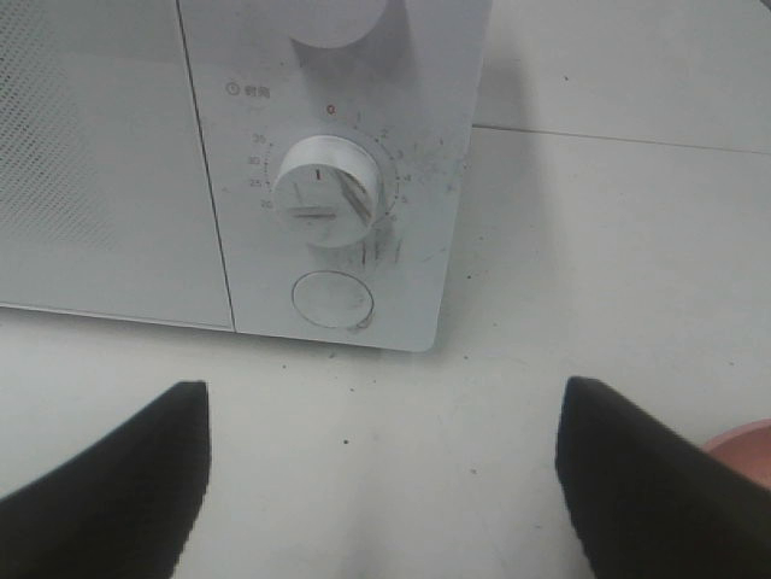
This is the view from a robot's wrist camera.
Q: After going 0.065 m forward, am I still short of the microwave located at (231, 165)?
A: Yes
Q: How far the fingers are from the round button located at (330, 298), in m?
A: That's about 0.143 m.
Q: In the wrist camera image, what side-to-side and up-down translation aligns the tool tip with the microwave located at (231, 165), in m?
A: Adjust 0.053 m left and 0.028 m up.
